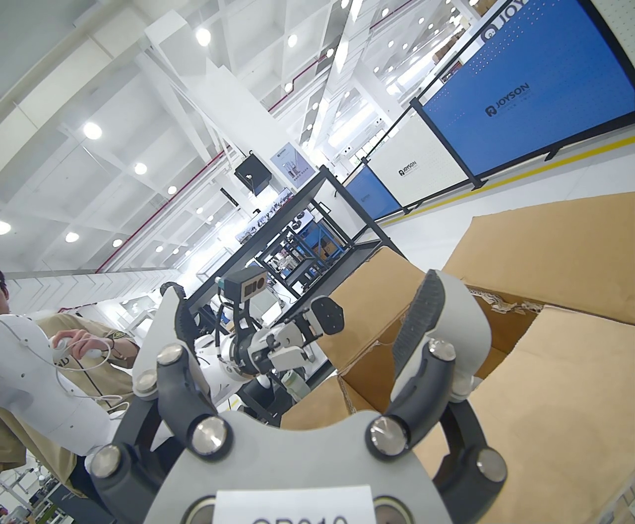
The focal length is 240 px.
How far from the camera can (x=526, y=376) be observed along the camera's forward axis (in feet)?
0.629

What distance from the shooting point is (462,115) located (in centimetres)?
216.6

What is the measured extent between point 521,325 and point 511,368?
87 millimetres

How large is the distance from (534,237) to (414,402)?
31.0cm

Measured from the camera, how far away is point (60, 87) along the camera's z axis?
8.459 feet

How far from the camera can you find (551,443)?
0.144m

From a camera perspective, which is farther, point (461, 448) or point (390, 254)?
point (390, 254)

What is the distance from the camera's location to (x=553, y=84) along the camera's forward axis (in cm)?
146.6

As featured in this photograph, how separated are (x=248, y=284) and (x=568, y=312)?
0.338m

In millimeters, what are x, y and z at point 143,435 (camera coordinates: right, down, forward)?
(-49, 53, 66)

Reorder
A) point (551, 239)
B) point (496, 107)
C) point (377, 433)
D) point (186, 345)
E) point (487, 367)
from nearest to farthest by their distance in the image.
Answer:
point (377, 433) < point (186, 345) < point (551, 239) < point (487, 367) < point (496, 107)

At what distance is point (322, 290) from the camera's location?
0.953 meters

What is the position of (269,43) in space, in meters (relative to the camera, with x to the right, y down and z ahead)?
(-0.692, -3.510, 3.805)

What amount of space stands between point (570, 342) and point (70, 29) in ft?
15.660

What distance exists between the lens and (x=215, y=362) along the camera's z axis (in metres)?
0.349

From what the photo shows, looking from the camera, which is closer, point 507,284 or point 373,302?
point 507,284

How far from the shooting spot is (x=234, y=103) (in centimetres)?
314.7

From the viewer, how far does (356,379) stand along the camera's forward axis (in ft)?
1.274

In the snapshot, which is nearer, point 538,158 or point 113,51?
point 538,158

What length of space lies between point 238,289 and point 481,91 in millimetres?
2609

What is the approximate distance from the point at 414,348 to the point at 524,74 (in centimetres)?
251.0

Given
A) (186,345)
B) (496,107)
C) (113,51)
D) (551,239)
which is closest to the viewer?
(186,345)

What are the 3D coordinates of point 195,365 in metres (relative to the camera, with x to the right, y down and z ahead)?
(-0.039, 0.038, 0.080)
